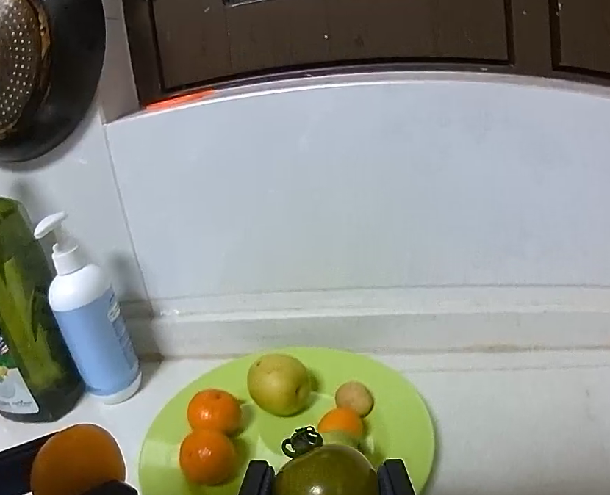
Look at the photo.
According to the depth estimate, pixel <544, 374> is 36.3 centimetres from the camera.
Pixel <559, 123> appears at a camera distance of 33.1 centimetres.
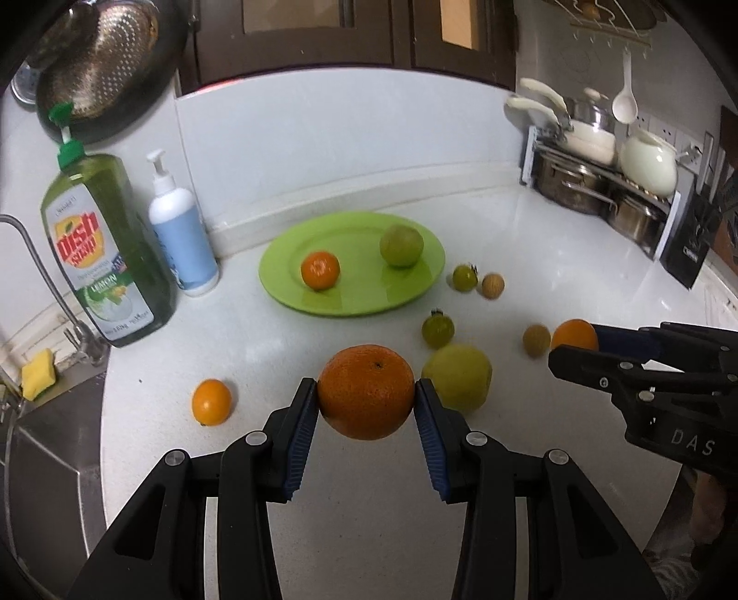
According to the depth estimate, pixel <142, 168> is 24.8 centimetres from the camera.
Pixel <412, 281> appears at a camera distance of 29.7 centimetres.
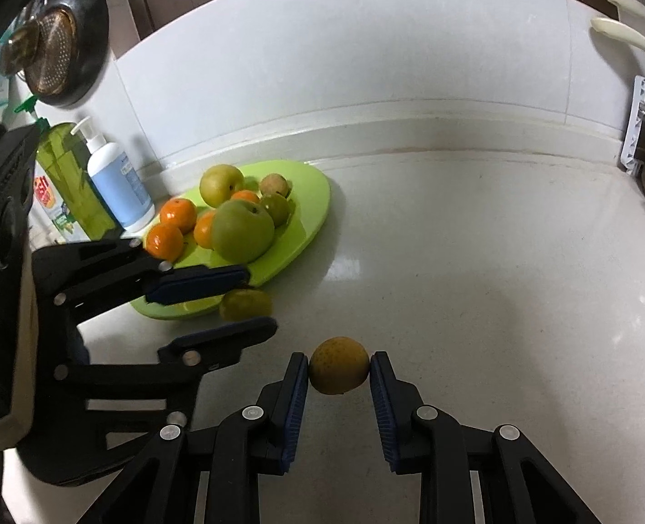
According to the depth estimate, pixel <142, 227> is 34.5 centimetres from the camera.
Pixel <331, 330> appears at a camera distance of 16.6 centimetres.
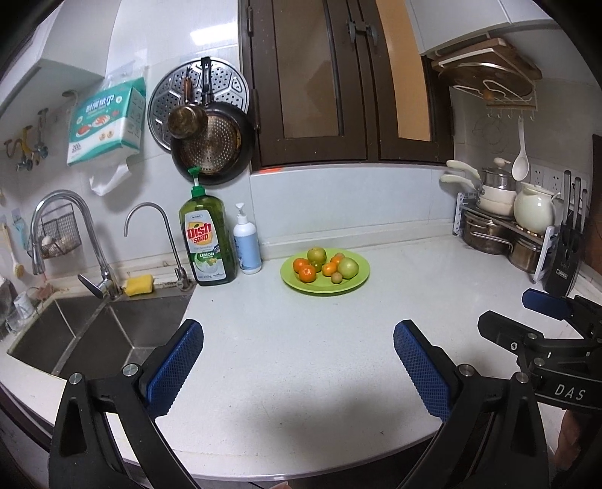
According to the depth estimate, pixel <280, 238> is 68.5 centimetres from the camera.
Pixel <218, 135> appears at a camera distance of 49.4 centimetres.
